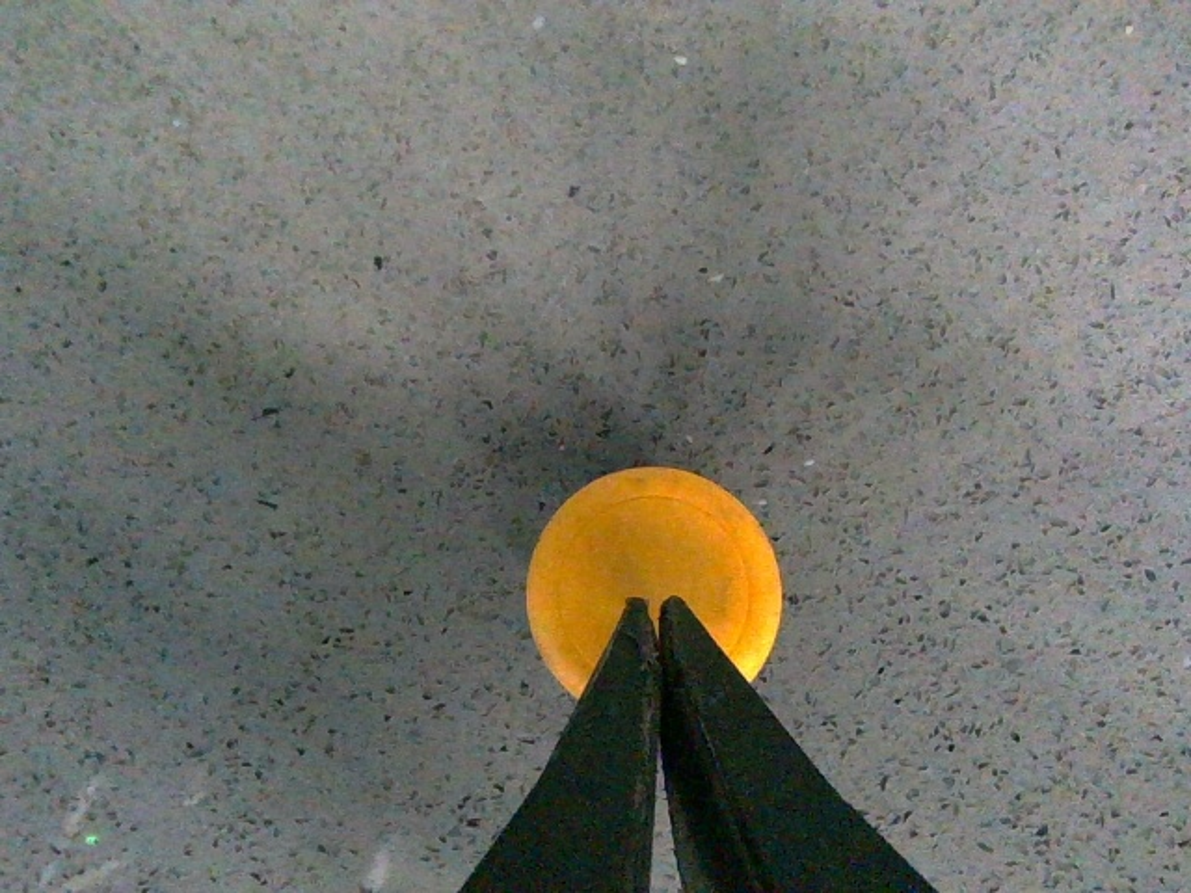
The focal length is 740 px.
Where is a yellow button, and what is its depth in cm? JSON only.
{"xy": [652, 534], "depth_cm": 10.3}
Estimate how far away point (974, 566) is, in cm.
16.9
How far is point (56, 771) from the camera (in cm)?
16.8
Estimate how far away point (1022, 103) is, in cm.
19.3
